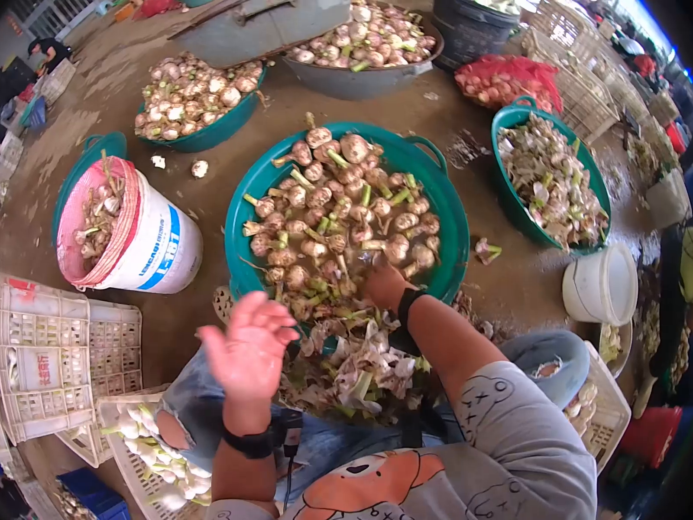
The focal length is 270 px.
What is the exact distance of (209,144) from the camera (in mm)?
802

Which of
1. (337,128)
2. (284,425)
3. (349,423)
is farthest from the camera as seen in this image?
(337,128)

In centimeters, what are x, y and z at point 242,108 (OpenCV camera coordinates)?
(-31.7, -48.3, 69.3)

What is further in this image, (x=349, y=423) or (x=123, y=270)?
(x=349, y=423)

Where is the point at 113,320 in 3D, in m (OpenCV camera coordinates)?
(-0.704, 0.186, 0.560)

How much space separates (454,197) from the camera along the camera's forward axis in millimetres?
589

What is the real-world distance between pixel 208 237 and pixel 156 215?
0.901ft

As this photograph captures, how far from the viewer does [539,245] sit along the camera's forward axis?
2.500ft

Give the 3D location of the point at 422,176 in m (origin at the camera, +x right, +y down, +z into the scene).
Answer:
(0.198, -0.212, 0.641)

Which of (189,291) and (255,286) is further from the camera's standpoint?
(189,291)

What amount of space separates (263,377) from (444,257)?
0.492 meters

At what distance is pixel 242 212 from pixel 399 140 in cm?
43.2

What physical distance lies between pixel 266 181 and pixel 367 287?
0.360 meters

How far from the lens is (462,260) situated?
0.564 meters

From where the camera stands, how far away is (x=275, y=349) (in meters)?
0.306

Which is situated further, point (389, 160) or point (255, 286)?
point (389, 160)

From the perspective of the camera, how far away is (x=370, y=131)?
2.091 feet

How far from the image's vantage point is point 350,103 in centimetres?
96.3

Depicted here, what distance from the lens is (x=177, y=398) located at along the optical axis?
0.959 ft

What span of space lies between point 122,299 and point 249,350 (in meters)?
0.792

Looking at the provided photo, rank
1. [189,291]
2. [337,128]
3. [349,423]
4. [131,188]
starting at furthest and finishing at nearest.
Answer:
[189,291]
[337,128]
[349,423]
[131,188]

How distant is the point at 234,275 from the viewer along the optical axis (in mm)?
541

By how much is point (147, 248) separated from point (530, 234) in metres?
1.116
